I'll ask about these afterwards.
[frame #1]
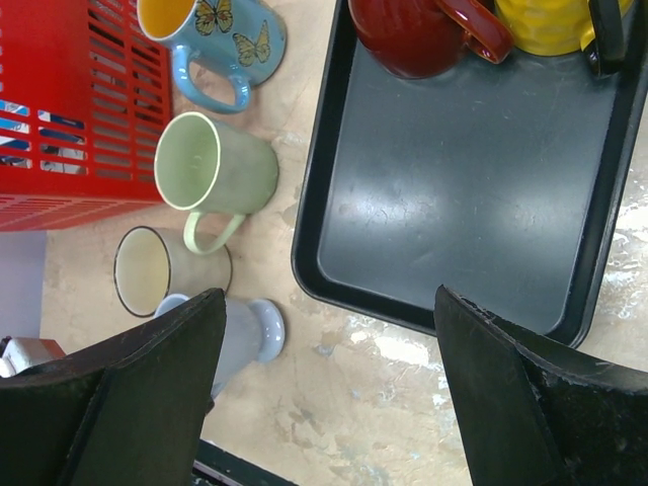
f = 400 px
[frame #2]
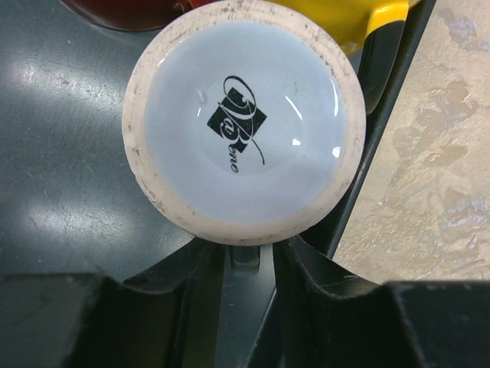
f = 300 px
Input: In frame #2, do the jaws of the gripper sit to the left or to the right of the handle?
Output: Left
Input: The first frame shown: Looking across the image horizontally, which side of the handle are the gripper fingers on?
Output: Right
